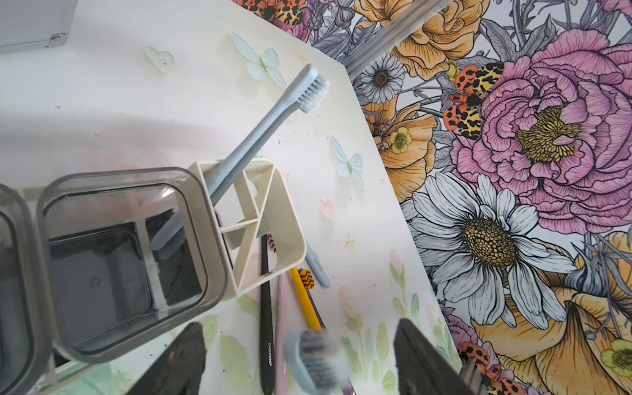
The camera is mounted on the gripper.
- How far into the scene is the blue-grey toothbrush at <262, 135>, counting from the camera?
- 177 mm
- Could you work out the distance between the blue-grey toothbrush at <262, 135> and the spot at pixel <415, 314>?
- 490 mm
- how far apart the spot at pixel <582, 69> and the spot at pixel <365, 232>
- 480 mm
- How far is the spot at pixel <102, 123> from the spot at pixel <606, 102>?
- 754 mm
